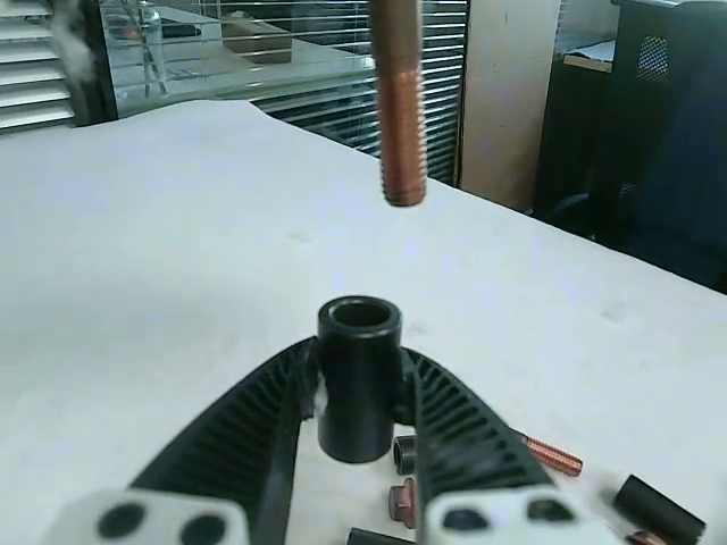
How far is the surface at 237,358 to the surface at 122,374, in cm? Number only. 6.1
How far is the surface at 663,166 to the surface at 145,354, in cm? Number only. 53.4
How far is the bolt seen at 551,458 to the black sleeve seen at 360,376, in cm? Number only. 17.1
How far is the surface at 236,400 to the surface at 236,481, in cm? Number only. 2.4
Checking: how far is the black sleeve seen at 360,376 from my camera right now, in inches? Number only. 4.8
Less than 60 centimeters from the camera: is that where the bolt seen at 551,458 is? Yes.
